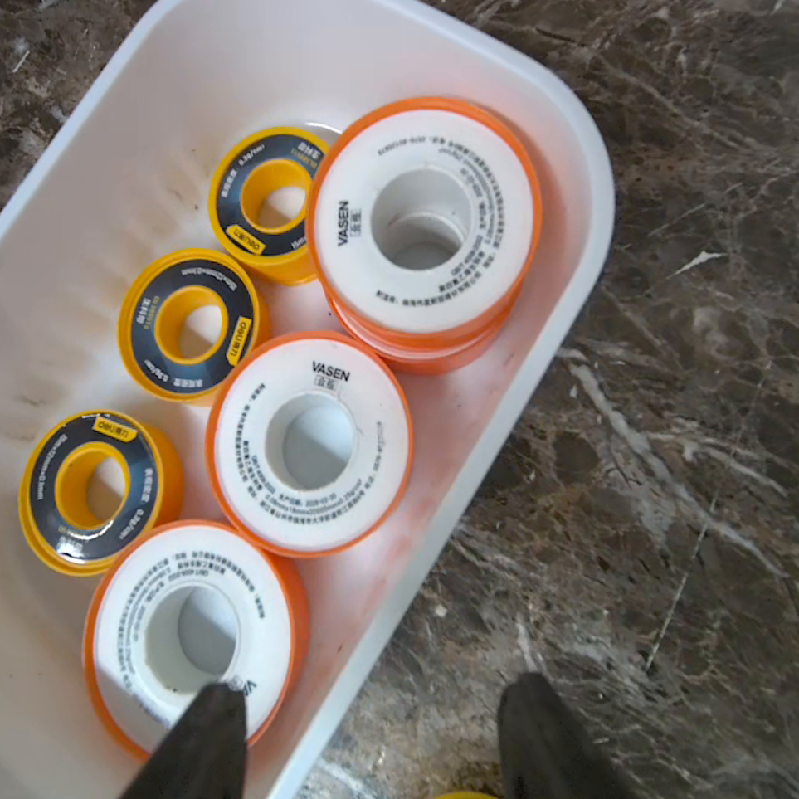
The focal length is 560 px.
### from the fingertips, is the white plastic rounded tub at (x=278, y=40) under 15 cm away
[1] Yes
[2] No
2

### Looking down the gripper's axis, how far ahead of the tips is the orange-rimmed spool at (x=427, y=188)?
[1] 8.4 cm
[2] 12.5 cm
2

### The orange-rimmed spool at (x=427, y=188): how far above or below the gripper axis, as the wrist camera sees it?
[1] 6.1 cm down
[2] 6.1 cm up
2

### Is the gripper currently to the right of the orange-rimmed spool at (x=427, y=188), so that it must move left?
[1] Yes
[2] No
2

